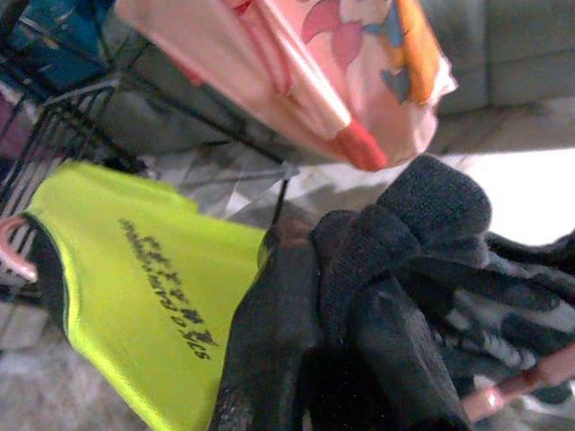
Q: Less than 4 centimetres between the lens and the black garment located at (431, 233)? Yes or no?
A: no
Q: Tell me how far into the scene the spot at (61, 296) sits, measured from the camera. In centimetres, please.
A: 23.9 centimetres
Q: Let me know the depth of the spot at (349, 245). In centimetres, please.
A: 6.6 centimetres
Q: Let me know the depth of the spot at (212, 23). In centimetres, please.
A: 46.8 centimetres
